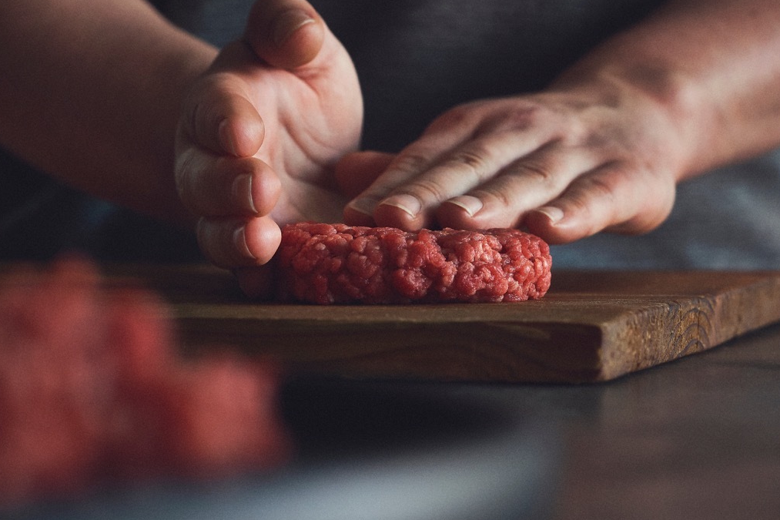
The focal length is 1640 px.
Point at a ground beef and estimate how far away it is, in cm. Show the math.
Position in the image: (409, 265)
Edge pixels: (277, 263), (549, 267)
Apparent size = √((549 - 277)² + (267 - 263)²) = 272 px
Actual size ≈ 10.5 cm
Distance = focal length · actual size / apparent size = 1640 · 10.5 / 272 = 63.3 cm
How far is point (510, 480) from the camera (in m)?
0.387
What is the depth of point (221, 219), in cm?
65.6
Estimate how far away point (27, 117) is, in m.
0.862
